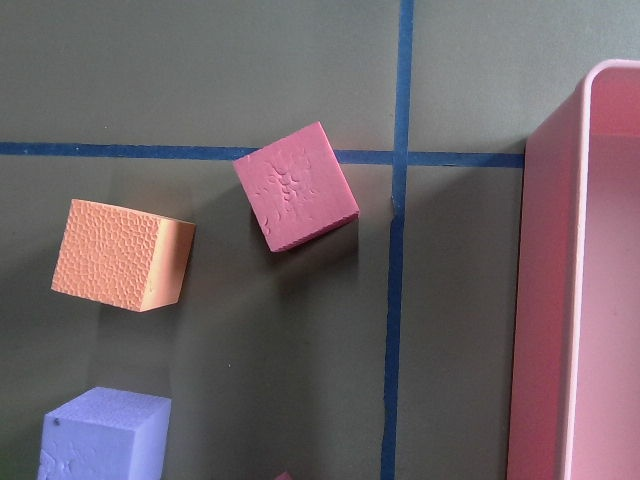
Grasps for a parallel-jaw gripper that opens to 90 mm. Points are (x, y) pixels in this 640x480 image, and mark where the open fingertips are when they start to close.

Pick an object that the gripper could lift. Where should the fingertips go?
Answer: [[247, 217], [356, 167]]

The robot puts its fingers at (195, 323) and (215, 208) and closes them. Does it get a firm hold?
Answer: No

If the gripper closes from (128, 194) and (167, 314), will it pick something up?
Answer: Yes

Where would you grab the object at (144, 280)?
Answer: [[110, 314], [125, 188]]

